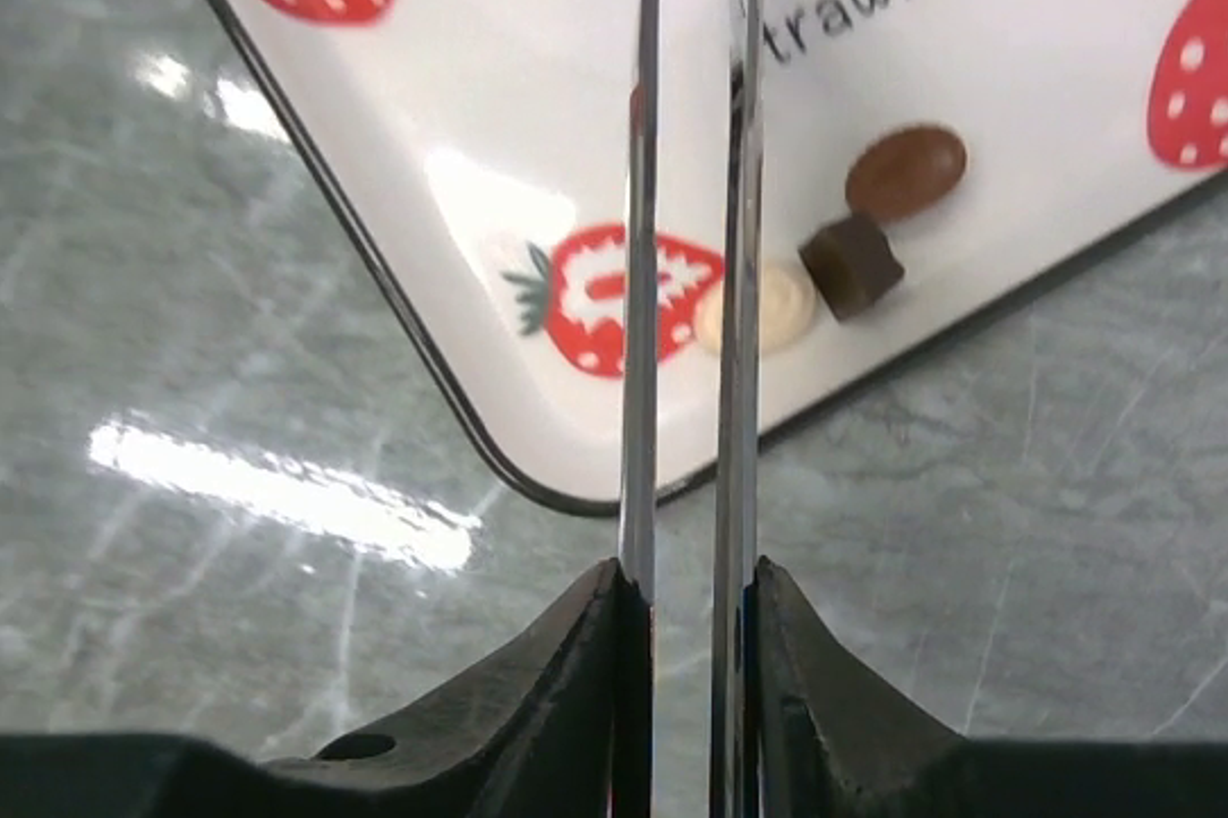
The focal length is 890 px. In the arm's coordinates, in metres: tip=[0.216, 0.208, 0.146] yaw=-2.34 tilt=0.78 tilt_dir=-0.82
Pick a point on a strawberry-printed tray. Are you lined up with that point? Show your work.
Strawberry-printed tray: pixel (447, 73)
Going straight down, the gripper lands at: (688, 498)
Error right in the picture ≈ -0.072 m
Error up in the picture ≈ 0.126 m
Picture right, in the arm's axes = (cos(yaw), sin(yaw)) = (cos(-2.34), sin(-2.34)) = (-0.696, -0.718)
Picture up, in the arm's axes = (-sin(yaw), cos(yaw)) = (0.718, -0.696)
Move = error right * picture right + error up * picture up = -0.072 * (-0.696, -0.718) + 0.126 * (0.718, -0.696) = (0.141, -0.036) m
New position = tip + move = (0.216, 0.208) + (0.141, -0.036) = (0.357, 0.172) m
Length of the move = sqrt(0.141^2 + (-0.036)^2) = 0.146 m
Lined up (within 0.02 m)? 0.146 >= 0.02, so no
